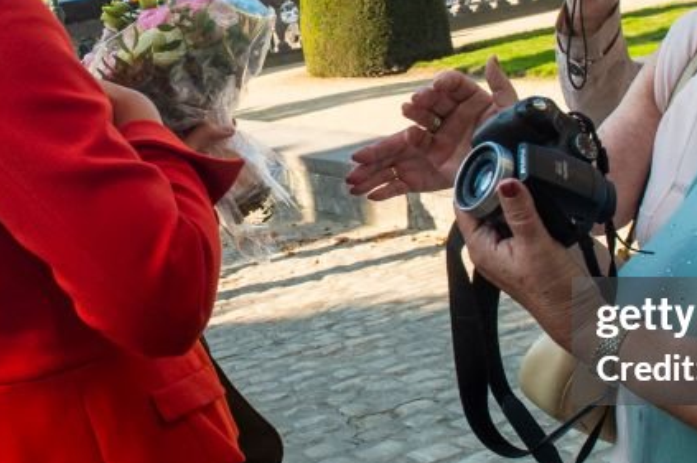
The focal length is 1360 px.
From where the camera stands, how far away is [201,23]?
114 inches

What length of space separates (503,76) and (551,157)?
103 centimetres

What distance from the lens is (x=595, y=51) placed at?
10.8ft

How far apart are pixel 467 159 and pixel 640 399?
1.22 feet

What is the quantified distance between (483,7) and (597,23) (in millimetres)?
25796

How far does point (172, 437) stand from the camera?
1927 millimetres

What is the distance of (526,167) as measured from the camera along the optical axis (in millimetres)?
1604

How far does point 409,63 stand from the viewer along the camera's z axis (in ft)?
72.6

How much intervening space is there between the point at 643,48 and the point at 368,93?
4370 millimetres

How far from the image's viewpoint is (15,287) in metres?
1.84

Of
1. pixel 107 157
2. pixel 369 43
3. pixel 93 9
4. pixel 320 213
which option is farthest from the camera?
pixel 93 9

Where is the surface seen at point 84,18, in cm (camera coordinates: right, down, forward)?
(-551, -445, 2855)

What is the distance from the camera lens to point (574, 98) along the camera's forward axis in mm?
3373

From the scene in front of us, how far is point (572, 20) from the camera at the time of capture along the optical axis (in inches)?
127

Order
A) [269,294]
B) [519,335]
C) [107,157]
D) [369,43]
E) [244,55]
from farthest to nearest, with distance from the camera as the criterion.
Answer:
[369,43]
[269,294]
[519,335]
[244,55]
[107,157]

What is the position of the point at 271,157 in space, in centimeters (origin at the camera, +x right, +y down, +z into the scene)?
(-18, -17, 314)

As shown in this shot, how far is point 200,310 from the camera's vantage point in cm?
181

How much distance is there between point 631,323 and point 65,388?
2.51 ft

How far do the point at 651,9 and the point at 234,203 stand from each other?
2032 cm

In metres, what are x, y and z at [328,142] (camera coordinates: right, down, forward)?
(-0.18, -0.84, 12.78)

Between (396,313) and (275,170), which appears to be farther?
(396,313)

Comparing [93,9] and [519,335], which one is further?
[93,9]
